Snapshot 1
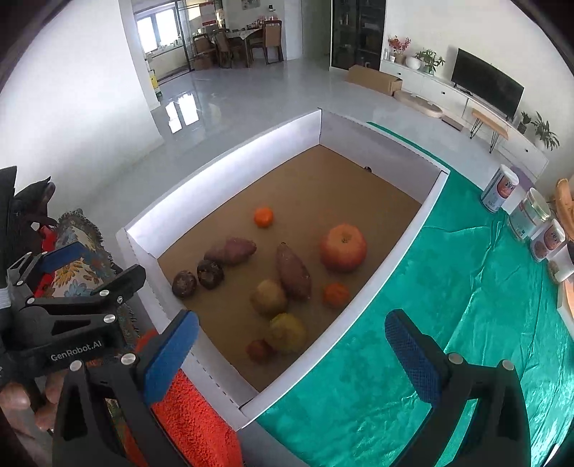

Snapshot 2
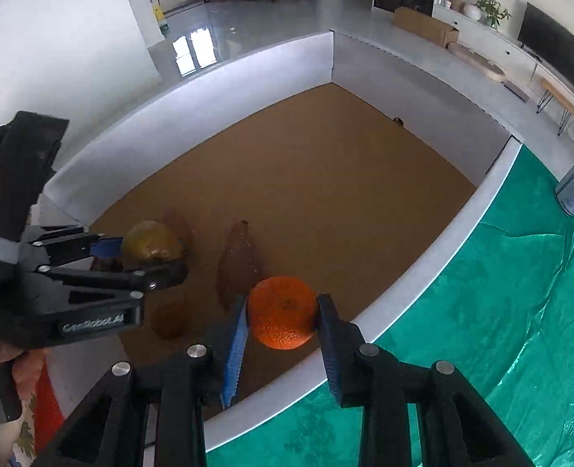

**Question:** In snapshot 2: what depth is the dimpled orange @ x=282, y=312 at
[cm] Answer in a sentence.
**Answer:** The range from the camera to the dimpled orange @ x=282, y=312 is 10.8 centimetres.

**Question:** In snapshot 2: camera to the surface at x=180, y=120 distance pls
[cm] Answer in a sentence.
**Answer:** Looking through the camera, the surface at x=180, y=120 is about 26.8 centimetres away.

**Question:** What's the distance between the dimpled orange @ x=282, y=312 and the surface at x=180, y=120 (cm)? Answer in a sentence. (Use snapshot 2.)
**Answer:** From the dimpled orange @ x=282, y=312 to the surface at x=180, y=120 it is 26.5 centimetres.

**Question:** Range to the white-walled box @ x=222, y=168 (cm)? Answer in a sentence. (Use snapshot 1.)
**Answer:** The scene depth at the white-walled box @ x=222, y=168 is 34.6 centimetres.

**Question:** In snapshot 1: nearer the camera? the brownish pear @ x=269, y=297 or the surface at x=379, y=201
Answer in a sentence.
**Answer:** For the brownish pear @ x=269, y=297 versus the surface at x=379, y=201, closer to the camera is the brownish pear @ x=269, y=297.

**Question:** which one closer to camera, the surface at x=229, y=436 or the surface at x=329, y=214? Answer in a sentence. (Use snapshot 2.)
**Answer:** Of the surface at x=229, y=436 and the surface at x=329, y=214, the shallower in depth is the surface at x=229, y=436.

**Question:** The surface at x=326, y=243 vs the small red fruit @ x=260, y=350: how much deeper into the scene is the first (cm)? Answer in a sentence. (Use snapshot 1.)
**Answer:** Taking the small red fruit @ x=260, y=350 as the reference, the surface at x=326, y=243 is farther away by 5.7 centimetres.

